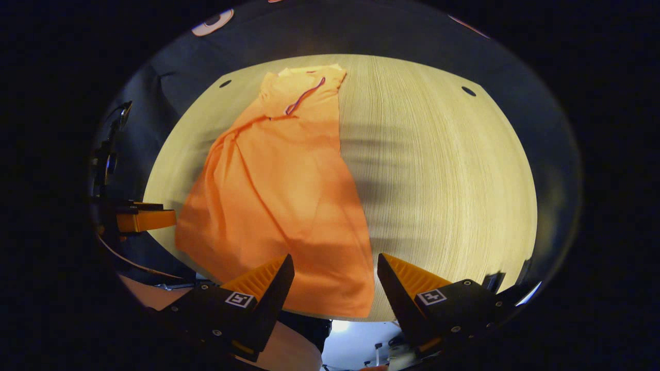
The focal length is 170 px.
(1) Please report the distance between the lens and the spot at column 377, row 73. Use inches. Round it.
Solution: ~12 in
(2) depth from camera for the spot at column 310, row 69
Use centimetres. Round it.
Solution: ~32 cm
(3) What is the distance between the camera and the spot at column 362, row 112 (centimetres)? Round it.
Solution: ~26 cm
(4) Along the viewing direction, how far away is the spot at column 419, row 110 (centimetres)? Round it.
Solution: ~25 cm
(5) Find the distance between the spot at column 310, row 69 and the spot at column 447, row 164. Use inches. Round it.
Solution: ~16 in
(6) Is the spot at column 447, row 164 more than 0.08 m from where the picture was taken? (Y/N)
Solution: Y
